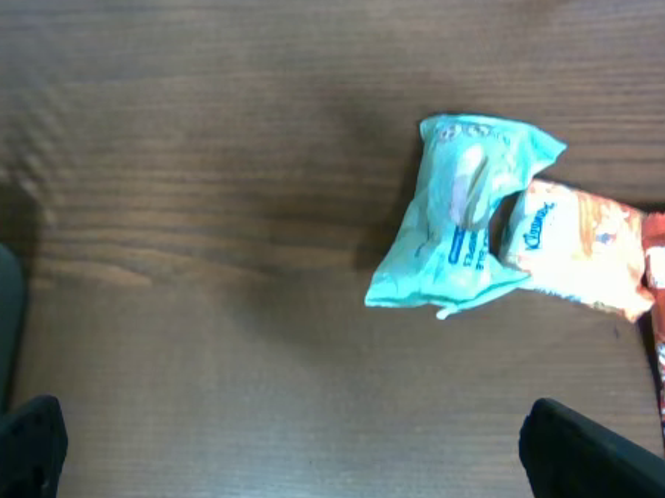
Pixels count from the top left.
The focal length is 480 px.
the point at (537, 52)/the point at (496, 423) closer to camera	point at (496, 423)
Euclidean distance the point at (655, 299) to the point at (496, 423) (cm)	9.8
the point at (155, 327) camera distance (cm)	26.6
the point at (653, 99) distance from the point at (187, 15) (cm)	29.8
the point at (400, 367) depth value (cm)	26.0
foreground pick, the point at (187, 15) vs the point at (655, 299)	point at (655, 299)
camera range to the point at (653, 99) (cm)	30.2
